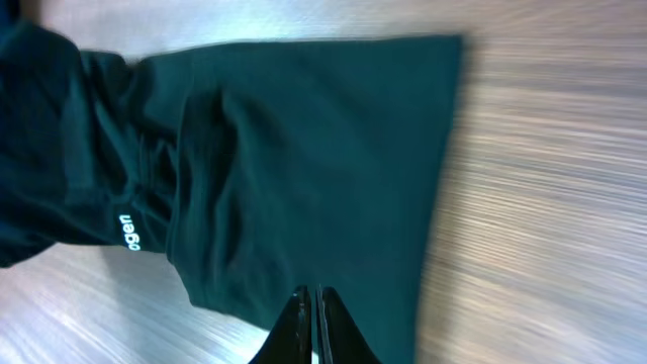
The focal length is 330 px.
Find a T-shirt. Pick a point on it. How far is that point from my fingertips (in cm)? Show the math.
Where the fingertips would meet: pixel (319, 301), depth ≈ 9.5 cm
T-shirt: pixel (239, 157), depth ≈ 24.3 cm
Forward = object depth - fingertip depth = 24.3 - 9.5 = 14.8 cm
Right of the fingertips ≈ -6.0 cm
Down from the fingertips ≈ -5.2 cm
Straight-line distance = sqrt(forward^2 + right^2 + down^2) = sqrt(14.8^2 + (-6.0)^2 + (-5.2)^2) = 16.8 cm
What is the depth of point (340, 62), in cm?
20.6
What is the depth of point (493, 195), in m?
0.172
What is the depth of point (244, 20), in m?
0.241
